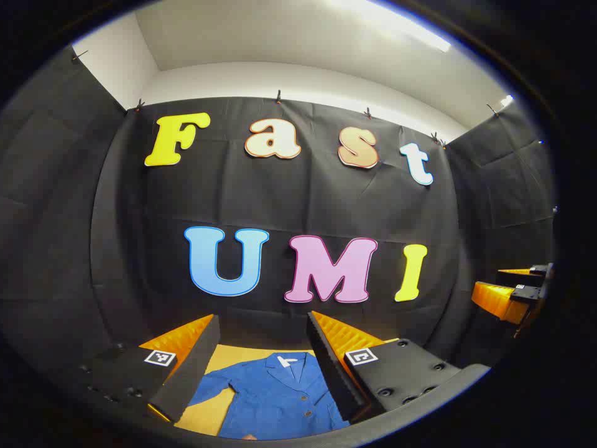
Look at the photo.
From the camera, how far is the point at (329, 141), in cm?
around 73.9 centimetres
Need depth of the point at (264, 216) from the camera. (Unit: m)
around 0.708 metres
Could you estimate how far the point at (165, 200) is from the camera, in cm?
around 65.4 centimetres
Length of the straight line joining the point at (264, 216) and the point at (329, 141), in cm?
around 43.0 centimetres
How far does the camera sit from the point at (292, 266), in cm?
around 71.7 centimetres
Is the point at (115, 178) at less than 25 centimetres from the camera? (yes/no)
no
